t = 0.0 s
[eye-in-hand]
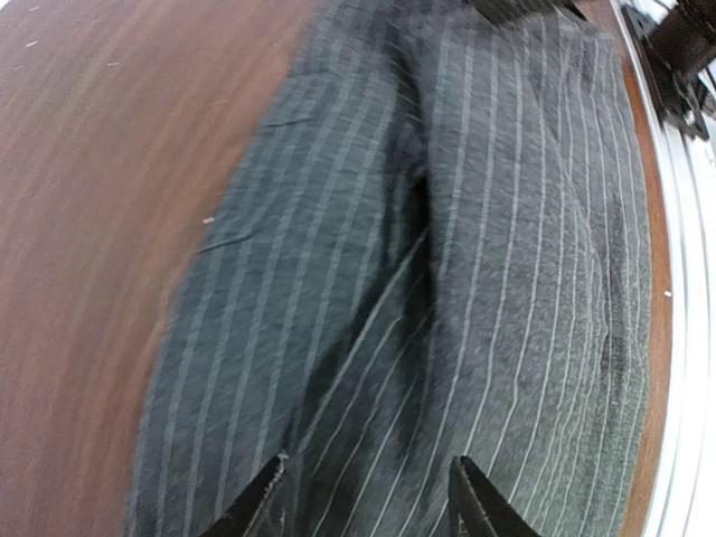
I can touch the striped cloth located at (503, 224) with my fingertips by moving 5 cm right, 5 cm up and 7 cm forward.
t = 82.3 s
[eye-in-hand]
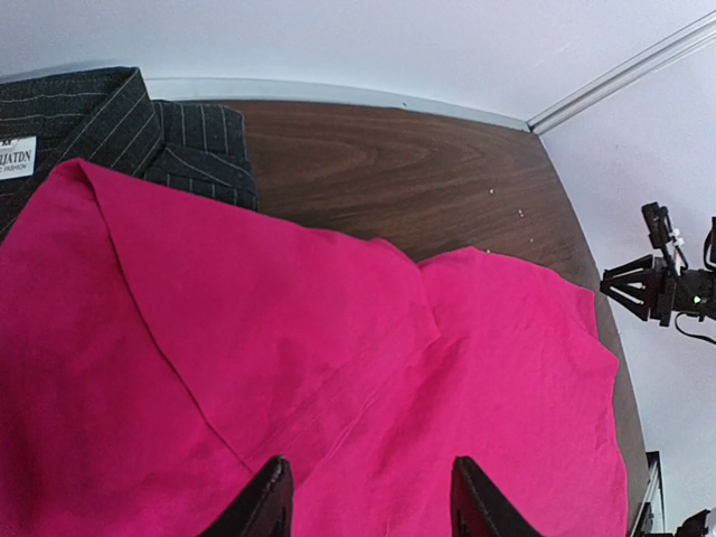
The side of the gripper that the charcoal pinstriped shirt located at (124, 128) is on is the left.
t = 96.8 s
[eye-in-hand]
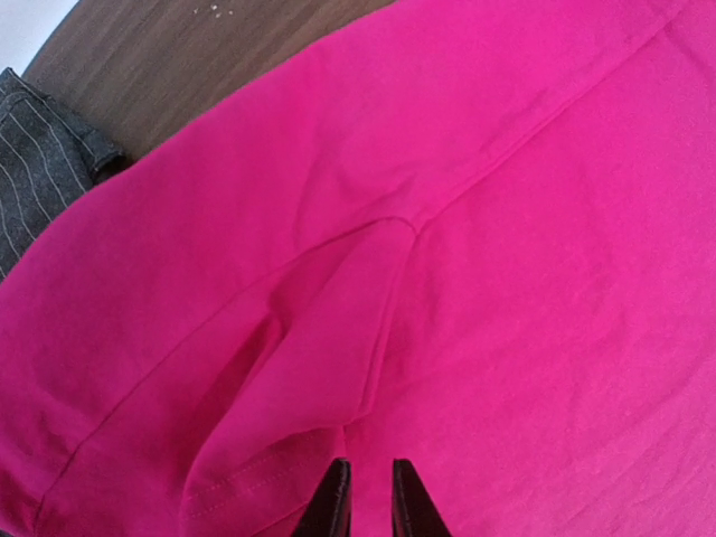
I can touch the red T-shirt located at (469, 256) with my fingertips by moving 4 cm right, 4 cm up and 6 cm forward.
